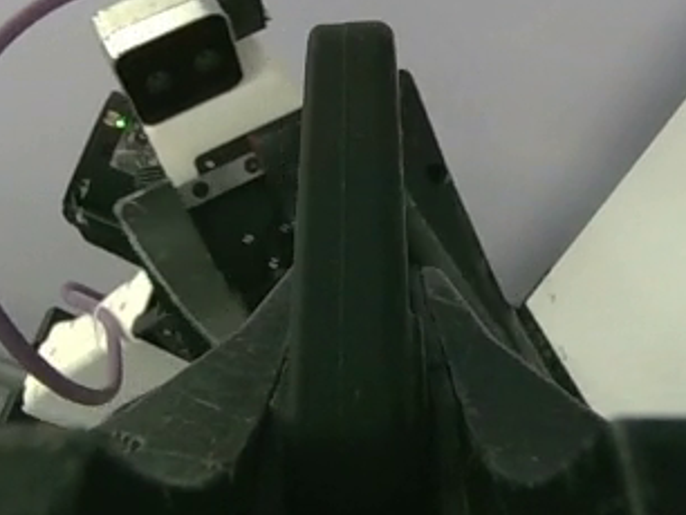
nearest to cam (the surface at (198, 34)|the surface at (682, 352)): the surface at (198, 34)
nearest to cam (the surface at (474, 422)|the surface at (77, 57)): the surface at (474, 422)
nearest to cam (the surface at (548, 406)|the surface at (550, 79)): the surface at (548, 406)
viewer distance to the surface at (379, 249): 0.10 meters
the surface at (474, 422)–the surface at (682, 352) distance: 0.65 meters
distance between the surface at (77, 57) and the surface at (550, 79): 0.43 meters
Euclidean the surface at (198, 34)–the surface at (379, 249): 0.22 meters
